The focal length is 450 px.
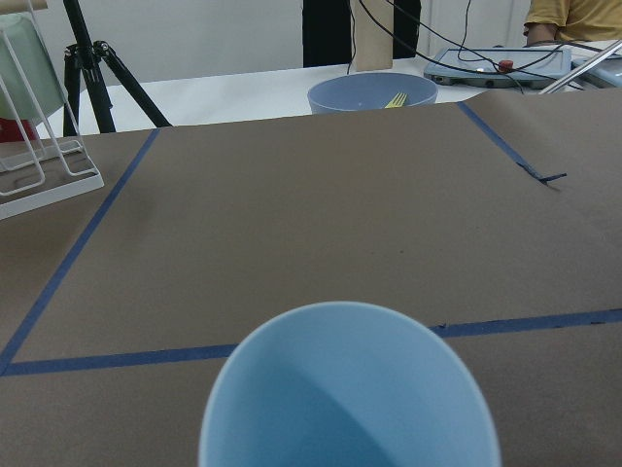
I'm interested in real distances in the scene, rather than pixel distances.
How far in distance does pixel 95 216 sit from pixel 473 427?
1.237 feet

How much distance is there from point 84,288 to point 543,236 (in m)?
0.341

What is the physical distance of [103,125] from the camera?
2.288 feet

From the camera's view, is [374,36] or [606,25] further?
[606,25]

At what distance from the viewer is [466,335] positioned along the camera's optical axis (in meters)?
0.264

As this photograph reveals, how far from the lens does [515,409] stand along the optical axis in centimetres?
22.3

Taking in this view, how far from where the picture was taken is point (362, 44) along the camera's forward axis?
1.097 m

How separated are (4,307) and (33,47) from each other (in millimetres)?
261

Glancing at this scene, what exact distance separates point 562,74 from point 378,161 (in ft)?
2.121

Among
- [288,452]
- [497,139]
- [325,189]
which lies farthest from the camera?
[497,139]

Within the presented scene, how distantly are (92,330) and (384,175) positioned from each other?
0.931 ft

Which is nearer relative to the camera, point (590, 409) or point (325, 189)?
point (590, 409)

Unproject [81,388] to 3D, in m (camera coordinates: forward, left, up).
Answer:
(0.254, 0.130, -0.086)

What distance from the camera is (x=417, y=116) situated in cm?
56.2

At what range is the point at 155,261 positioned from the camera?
0.349 m

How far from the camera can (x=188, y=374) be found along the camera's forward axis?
25.7 cm

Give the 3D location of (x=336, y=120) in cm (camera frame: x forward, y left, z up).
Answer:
(57.1, -3.2, 14.6)

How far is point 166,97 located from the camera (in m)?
1.079

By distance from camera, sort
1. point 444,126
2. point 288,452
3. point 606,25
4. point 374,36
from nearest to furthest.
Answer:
point 288,452 → point 444,126 → point 374,36 → point 606,25

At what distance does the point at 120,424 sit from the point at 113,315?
0.290ft

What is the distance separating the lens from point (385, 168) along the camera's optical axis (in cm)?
45.0

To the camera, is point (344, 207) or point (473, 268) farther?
point (344, 207)

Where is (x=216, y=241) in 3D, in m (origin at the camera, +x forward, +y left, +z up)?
(0.365, 0.077, -0.005)
